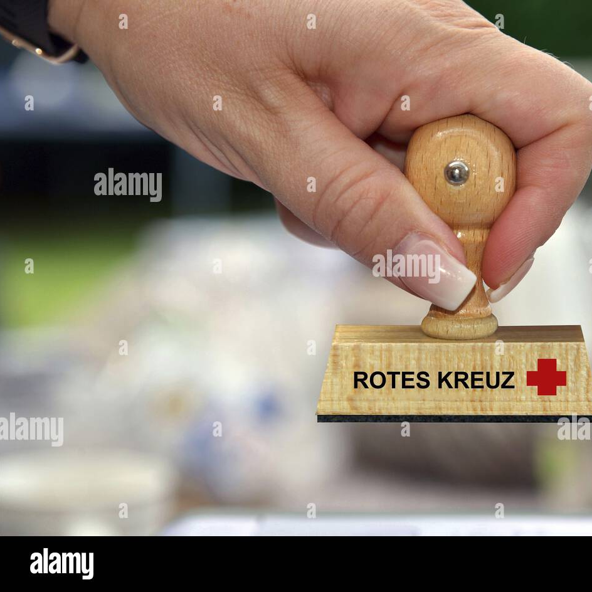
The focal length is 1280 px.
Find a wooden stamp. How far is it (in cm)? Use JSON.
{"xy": [468, 333], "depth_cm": 33.4}
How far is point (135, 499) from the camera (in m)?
0.427
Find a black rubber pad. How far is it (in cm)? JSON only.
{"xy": [449, 417], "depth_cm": 32.4}
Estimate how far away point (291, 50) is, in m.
0.309
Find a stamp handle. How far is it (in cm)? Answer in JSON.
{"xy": [464, 204], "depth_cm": 32.3}
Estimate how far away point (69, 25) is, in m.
0.341
